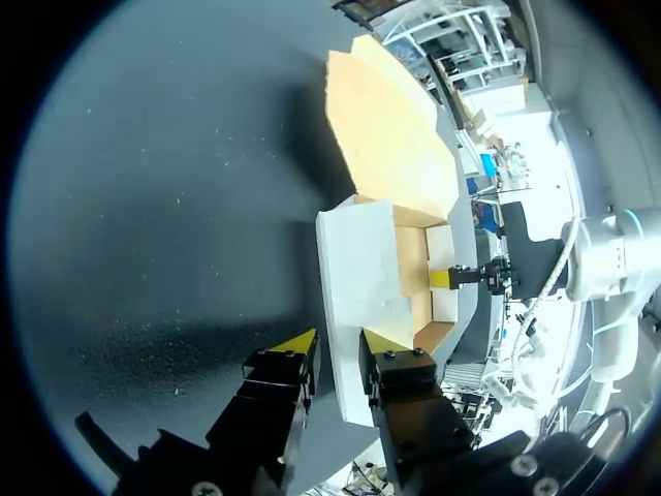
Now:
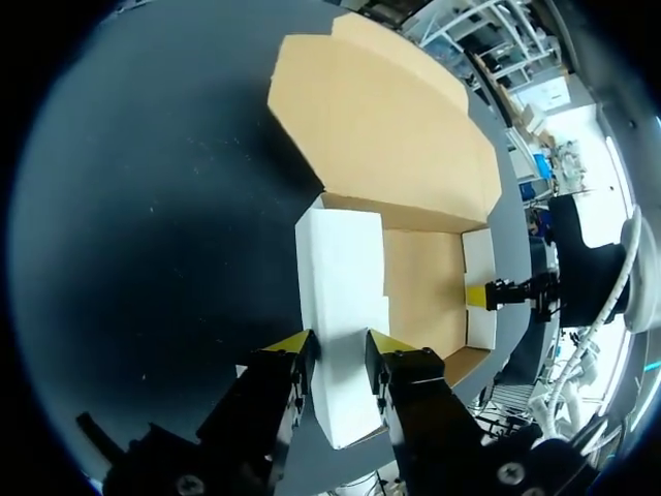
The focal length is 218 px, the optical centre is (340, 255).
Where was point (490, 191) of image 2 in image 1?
[449, 194]
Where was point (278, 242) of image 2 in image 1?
[304, 235]
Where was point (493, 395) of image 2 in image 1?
[445, 375]
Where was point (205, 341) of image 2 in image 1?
[245, 333]
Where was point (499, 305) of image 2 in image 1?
[460, 285]
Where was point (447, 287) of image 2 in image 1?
[416, 272]
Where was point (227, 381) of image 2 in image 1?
hidden
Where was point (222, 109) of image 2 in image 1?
[246, 102]
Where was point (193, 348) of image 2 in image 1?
[234, 343]
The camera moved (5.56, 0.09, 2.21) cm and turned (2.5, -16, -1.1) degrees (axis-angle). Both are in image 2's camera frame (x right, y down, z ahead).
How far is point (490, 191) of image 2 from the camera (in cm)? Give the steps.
Same point in image 1: (449, 194)
Lens distortion: too large to triangulate
Depth ≈ 19.6 cm
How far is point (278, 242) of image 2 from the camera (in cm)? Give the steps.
Same point in image 1: (304, 235)
Lens distortion: small
Corrected for the turn = (304, 235) rotated by (-2.5, 16, 1.1) degrees = (366, 245)
Disparity in x = 366 - 278 = 88 px
Pixels from centre = 366 - 340 = 26 px
Depth = (focal length * move right - pixels from centre * move ahead) / disparity = (218 * 5.56 - 26 * 2.21) / 88 = (1212.08 - 57.46) / 88 = 1154.62 / 88 = 13.1 cm
